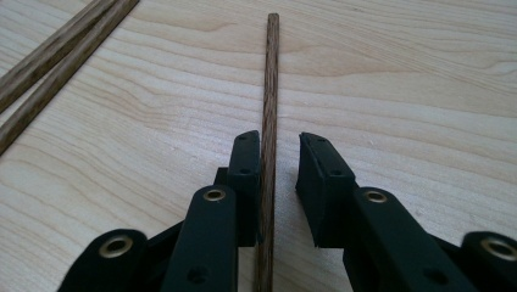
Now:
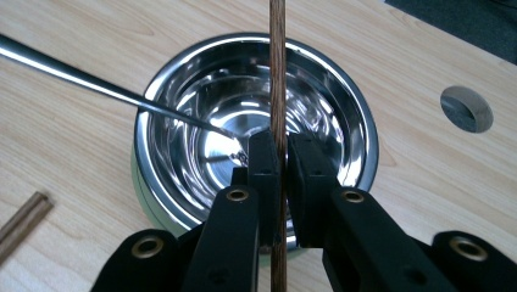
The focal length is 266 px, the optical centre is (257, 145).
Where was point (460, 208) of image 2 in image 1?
out of view
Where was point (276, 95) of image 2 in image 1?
moved
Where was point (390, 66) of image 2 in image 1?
out of view
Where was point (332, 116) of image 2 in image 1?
out of view
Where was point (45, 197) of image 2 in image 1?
out of view
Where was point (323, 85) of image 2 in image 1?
out of view
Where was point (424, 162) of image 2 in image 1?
out of view
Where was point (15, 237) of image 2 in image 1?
out of view
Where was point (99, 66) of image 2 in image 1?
out of view
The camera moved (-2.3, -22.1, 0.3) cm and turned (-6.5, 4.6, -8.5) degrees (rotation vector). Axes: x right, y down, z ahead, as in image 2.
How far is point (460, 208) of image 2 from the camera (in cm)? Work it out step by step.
Match in image 1: out of view, so can't triangulate
Depth by eye ~ 20.1 cm
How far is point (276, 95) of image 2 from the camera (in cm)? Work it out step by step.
Match in image 1: it moved, so can't triangulate
Depth by eye ~ 11.0 cm
